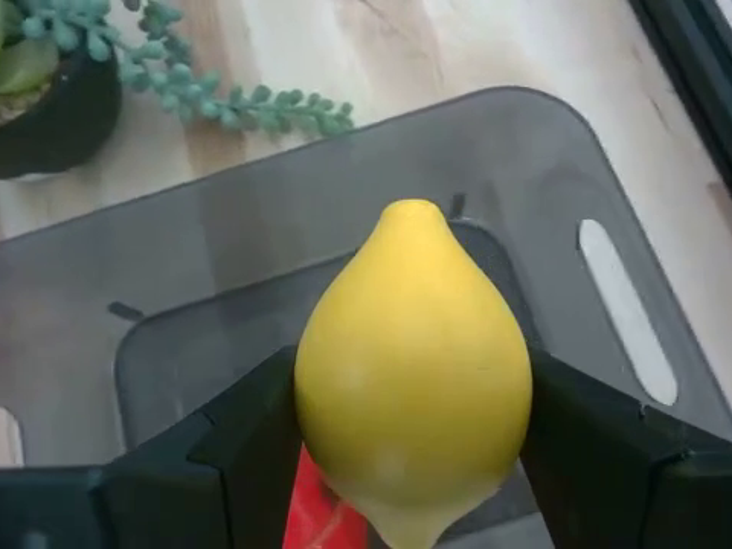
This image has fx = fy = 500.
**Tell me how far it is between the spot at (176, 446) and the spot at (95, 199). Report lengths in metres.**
About 0.206 m.

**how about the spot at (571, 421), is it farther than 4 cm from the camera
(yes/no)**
Yes.

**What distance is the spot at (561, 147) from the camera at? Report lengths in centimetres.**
About 14.8 cm.

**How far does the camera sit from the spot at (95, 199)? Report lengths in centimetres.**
About 23.1 cm.

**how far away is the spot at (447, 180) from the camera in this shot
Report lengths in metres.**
About 0.187 m.

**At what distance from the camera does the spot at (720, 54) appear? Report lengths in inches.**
About 8.6 in.

